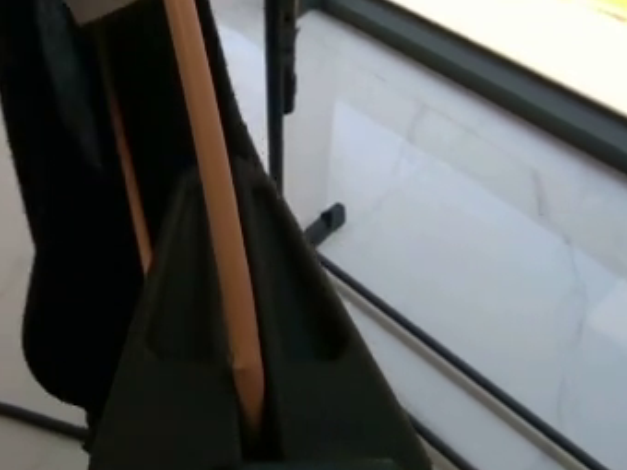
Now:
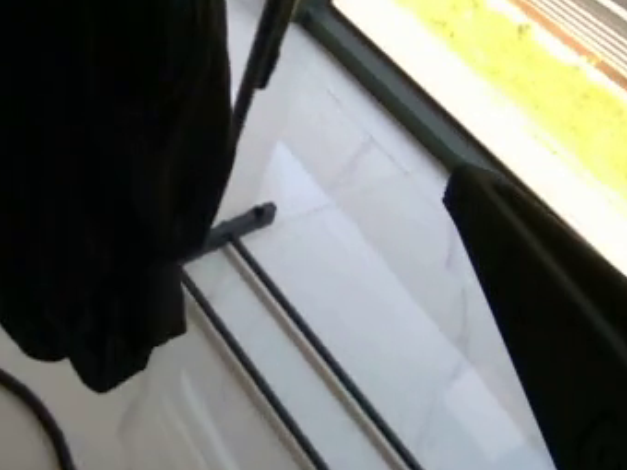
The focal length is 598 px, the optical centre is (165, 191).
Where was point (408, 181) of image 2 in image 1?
[474, 137]
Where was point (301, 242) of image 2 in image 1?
[382, 230]
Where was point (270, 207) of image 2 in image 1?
[337, 208]
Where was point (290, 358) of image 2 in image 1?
[401, 357]
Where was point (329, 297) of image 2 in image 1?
[424, 283]
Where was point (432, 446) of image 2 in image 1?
[577, 415]
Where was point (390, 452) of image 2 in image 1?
[532, 431]
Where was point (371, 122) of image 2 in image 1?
[419, 85]
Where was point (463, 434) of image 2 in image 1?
[609, 392]
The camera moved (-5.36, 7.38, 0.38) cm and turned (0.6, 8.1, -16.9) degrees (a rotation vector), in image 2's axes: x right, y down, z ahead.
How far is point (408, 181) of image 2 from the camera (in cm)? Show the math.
In image 1: (474, 137)
Lens distortion: small
With the camera's turn undone = (474, 137) rotated by (-0.6, -8.1, 16.9) degrees = (376, 221)
Shift in y = 221 − 181 = 40 px
Pixels from centre = 221 − 191 = 30 px
Depth = (focal length × move down − pixels from centre × move ahead) / shift = (598 × 7.38 − 30 × 0.38) / 40 = (4413.24 − 11.4) / 40 = 4401.84 / 40 = 110.0 cm
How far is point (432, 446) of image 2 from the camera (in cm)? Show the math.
In image 1: (577, 415)
Lens distortion: too large to triangulate
Estimated depth ≈ 82.0 cm
